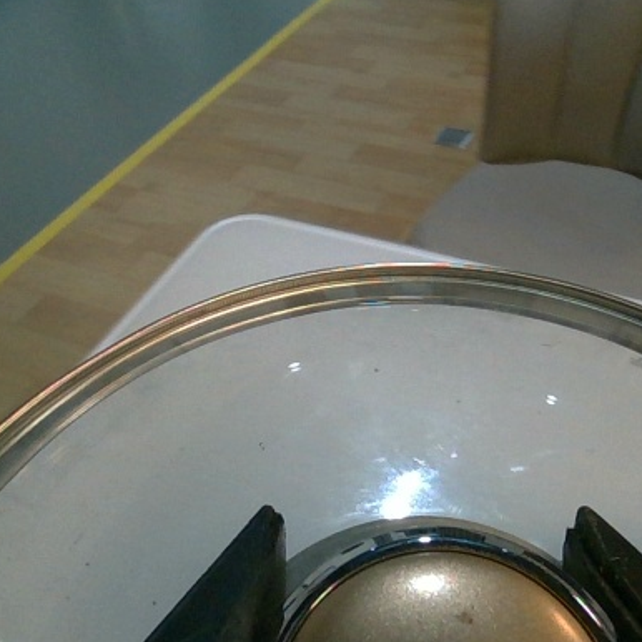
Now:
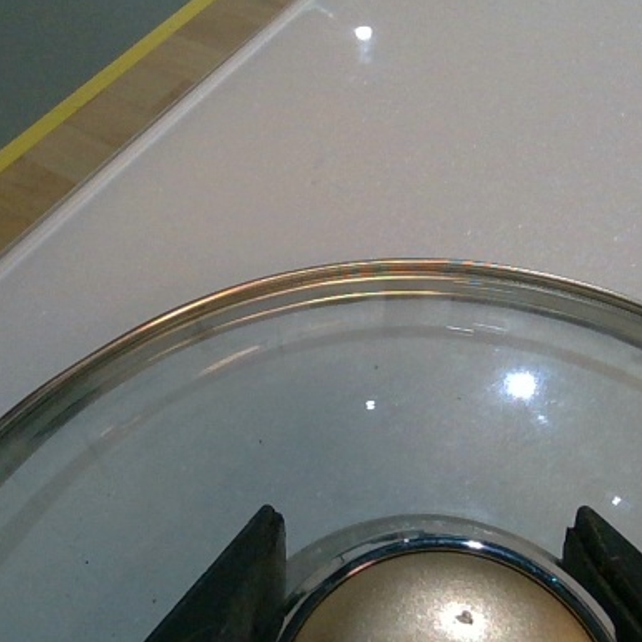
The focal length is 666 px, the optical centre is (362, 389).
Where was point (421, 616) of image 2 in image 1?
moved
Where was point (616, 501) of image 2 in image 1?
hidden
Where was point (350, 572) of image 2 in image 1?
moved
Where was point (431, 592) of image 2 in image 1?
moved
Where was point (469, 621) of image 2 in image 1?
moved
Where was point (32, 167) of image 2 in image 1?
out of view
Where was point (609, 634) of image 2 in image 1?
on the gripper
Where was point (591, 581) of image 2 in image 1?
on the gripper
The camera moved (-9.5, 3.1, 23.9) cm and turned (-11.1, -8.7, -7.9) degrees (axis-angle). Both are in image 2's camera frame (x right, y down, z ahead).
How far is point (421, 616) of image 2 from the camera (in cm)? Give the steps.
In image 1: it moved, so can't triangulate
Estimated depth ~ 7.9 cm
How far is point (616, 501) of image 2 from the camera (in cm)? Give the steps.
In image 1: hidden, so can't triangulate
Estimated depth ~ 16.2 cm
